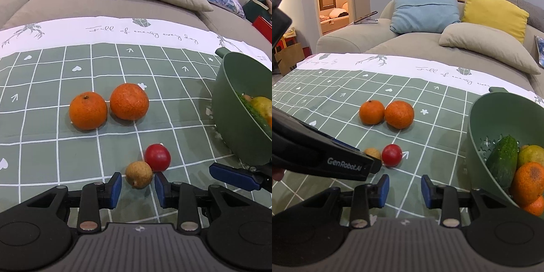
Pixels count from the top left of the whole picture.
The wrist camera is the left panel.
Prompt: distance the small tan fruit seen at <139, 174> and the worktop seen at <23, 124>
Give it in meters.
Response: 0.151m

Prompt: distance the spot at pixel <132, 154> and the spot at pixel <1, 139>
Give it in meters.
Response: 0.162m

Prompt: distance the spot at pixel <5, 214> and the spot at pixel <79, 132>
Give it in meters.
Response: 0.139m

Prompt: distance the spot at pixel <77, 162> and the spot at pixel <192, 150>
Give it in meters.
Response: 0.135m

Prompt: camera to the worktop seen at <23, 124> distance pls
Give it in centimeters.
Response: 17.8cm

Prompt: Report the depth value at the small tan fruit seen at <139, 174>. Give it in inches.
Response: 6.1in

